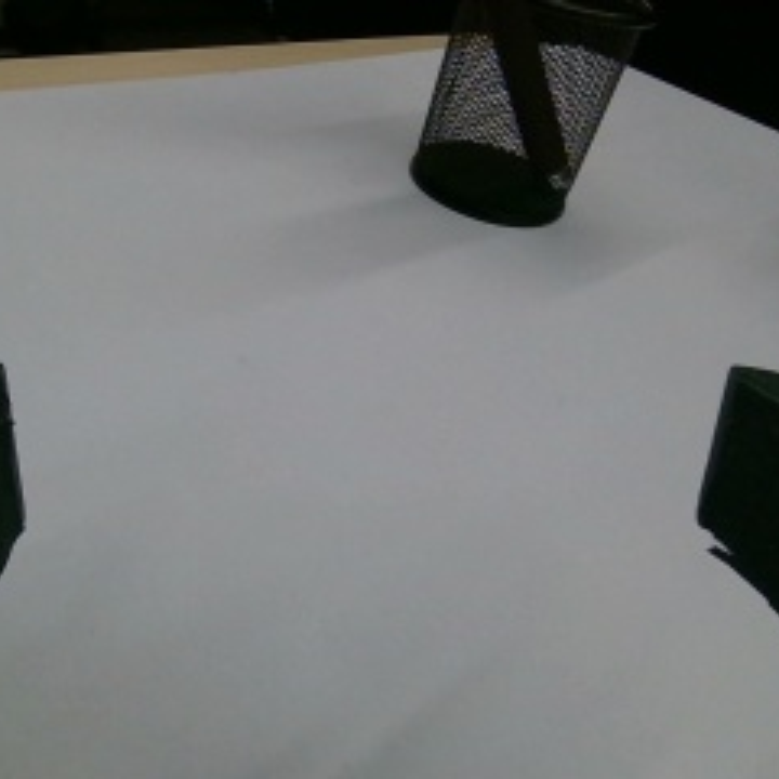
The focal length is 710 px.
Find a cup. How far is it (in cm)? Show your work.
Location: (527, 111)
Opposite edges: (440, 74), (602, 122)
Span in the image = sqrt((602 - 440)^2 + (122 - 74)^2) = 169 px
True span: about 7.7 cm
Depth = focal length * true span / span in the image = 710 * 7.7 / 169 = 32.3 cm
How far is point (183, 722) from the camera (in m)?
0.14
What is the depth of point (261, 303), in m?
0.26
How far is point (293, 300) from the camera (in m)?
0.26
